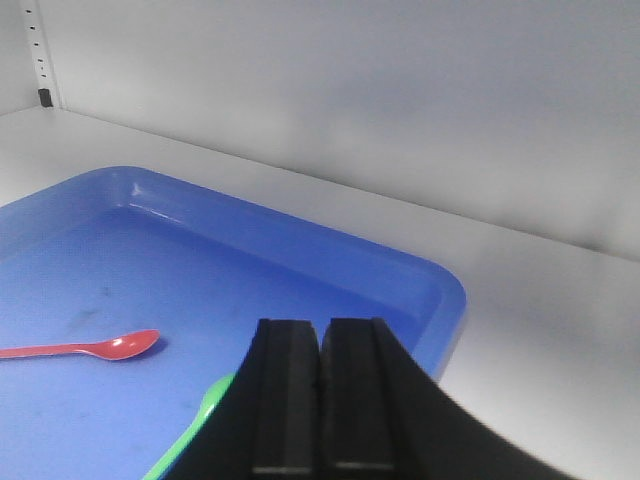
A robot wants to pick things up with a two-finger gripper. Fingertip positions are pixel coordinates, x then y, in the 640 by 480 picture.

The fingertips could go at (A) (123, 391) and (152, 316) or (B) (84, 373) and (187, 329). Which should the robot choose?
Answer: A

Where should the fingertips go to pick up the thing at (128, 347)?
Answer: [[131, 318], [133, 388]]

